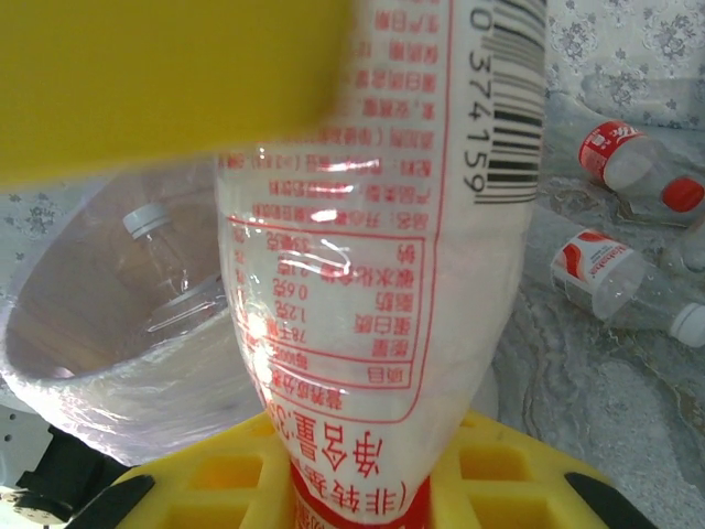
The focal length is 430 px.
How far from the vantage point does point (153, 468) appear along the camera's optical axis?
66 millimetres

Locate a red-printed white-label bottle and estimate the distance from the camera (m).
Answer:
[364,277], 0.055 m

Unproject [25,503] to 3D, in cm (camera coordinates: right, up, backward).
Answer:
(-30.3, -22.0, -39.5)

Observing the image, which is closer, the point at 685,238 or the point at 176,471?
the point at 176,471

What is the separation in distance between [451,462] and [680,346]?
1.271ft

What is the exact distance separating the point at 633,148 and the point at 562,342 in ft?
0.721

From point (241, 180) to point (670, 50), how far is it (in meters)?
0.605

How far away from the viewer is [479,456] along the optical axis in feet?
0.234

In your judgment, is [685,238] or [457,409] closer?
[457,409]

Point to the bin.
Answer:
(100, 376)

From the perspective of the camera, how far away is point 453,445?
0.071m

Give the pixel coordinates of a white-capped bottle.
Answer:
[166,259]

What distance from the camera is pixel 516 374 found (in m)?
0.402

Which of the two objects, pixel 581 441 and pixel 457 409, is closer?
pixel 457 409

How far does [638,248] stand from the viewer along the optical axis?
1.412 ft

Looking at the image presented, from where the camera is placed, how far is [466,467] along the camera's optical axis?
2.81 inches

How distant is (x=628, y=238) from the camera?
442 millimetres

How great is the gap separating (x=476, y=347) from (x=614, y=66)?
2.049ft

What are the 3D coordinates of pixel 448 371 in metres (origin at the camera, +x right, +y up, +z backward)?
(0.013, -0.015, -0.061)

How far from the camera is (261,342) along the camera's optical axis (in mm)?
64
